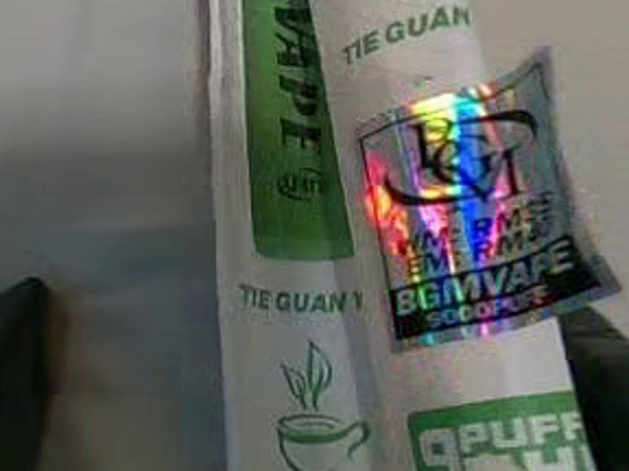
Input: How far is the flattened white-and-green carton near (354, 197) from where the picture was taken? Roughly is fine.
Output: about 8 centimetres
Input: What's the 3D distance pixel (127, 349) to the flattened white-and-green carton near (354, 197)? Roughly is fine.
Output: about 3 centimetres
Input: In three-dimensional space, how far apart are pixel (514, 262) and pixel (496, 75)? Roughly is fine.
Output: about 4 centimetres
